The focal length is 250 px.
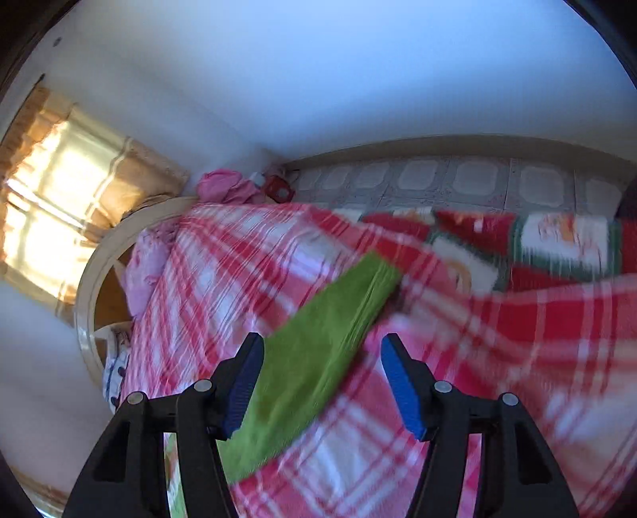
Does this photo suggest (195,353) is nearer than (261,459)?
No

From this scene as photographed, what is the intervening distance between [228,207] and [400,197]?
0.719 m

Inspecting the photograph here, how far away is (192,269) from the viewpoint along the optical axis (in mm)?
684

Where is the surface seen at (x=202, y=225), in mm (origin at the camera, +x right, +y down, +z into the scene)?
(-462, -193, 873)

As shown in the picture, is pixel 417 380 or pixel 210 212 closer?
pixel 417 380

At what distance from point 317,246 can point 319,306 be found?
0.261 feet

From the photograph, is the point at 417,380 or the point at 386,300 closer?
the point at 417,380

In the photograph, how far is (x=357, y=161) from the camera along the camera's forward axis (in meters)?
1.327

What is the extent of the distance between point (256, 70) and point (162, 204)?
3.367 feet

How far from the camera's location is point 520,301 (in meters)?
0.127

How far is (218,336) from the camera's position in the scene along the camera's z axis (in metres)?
0.387

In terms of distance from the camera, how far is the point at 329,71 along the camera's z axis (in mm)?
762

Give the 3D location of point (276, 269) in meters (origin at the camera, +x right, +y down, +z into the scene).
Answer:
(-0.063, -0.007, 0.349)

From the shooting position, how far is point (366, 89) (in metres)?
0.790

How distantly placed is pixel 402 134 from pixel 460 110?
0.352 m

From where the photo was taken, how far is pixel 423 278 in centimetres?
19.0

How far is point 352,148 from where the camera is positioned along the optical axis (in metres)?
1.228
